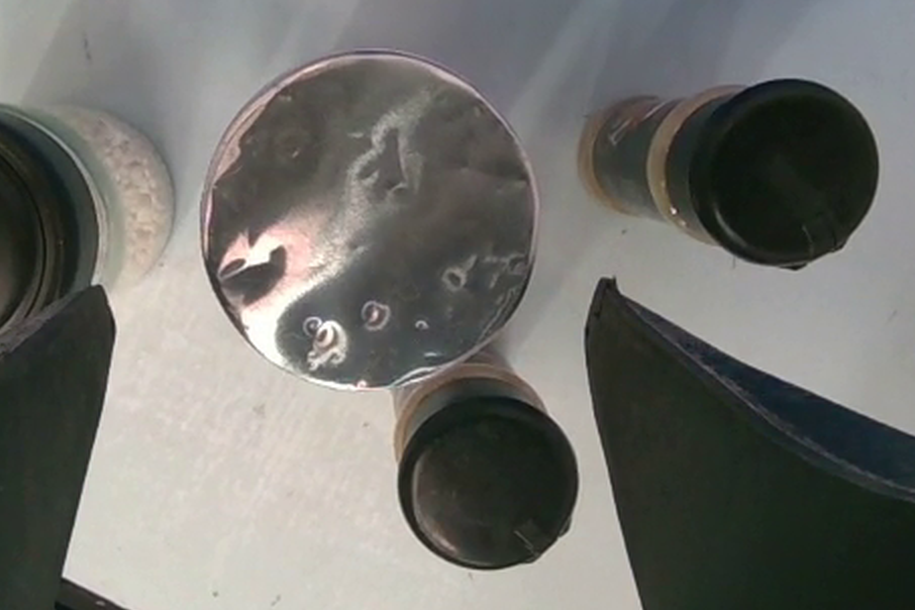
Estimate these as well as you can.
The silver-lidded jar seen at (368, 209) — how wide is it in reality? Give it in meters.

0.055 m

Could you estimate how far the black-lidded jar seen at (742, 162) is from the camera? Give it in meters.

0.186 m

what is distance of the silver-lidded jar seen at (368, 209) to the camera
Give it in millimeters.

143 mm

